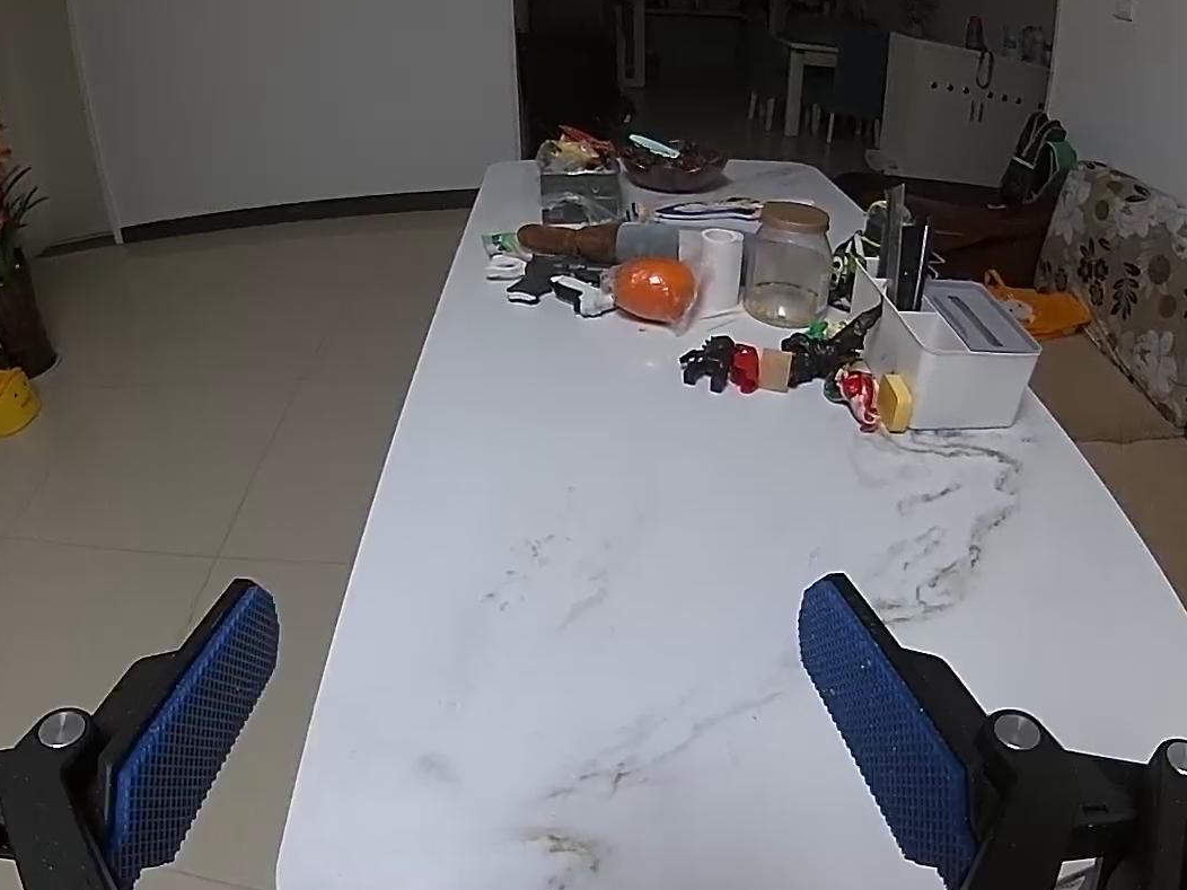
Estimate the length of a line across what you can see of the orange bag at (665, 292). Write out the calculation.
Physical size ~ 11.0 cm
Edge pixels: (611, 287), (696, 295)
Apparent size = sqrt((696 - 611)**2 + (295 - 287)**2) = 85 px
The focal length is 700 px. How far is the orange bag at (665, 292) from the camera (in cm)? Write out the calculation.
Distance from the camera = focal length * physical size / apparent size = 700 * 11.0 / 85 = 90.6 cm
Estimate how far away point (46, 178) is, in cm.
324.3
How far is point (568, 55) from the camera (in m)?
3.30
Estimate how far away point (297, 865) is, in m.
0.35
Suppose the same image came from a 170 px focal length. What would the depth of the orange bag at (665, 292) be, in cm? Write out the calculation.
Distance from the camera = focal length * physical size / apparent size = 170 * 11.0 / 85 = 22.0 cm
